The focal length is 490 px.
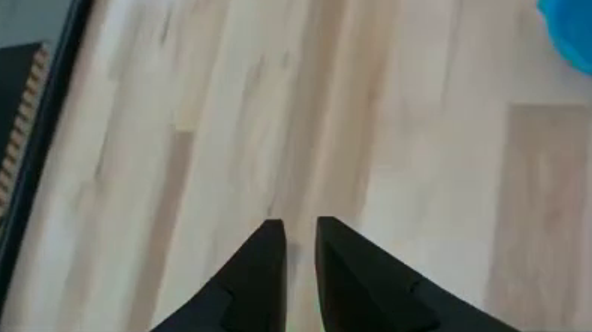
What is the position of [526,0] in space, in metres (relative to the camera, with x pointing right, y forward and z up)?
(0.158, 0.347, 0.114)

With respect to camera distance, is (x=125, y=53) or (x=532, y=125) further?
(x=125, y=53)

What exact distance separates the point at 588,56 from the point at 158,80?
0.378m

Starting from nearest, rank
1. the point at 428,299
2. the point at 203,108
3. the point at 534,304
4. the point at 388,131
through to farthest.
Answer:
1. the point at 428,299
2. the point at 534,304
3. the point at 388,131
4. the point at 203,108

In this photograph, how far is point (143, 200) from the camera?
47.0cm

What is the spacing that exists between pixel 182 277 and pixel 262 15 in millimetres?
253

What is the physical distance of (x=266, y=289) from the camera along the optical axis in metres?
0.071

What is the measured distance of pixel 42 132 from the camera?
1.833 ft

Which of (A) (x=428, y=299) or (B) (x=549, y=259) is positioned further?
(B) (x=549, y=259)

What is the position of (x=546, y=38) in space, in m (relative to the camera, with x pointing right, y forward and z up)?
(0.165, 0.335, 0.085)

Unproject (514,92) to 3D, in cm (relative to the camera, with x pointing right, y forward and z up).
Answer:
(14.4, 33.6, 4.9)

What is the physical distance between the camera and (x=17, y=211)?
543 millimetres

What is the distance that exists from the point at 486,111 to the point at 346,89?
0.350 feet

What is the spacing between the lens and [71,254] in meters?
0.499

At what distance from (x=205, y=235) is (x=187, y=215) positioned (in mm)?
29

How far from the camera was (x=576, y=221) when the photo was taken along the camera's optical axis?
0.301 metres

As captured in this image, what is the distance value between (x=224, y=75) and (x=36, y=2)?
8.007ft

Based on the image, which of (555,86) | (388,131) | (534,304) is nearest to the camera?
(534,304)

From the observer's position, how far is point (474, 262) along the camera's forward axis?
32.1cm

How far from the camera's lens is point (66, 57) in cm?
57.7

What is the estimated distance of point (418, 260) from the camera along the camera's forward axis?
1.105 ft

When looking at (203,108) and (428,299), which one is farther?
(203,108)

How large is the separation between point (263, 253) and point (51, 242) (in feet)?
1.688
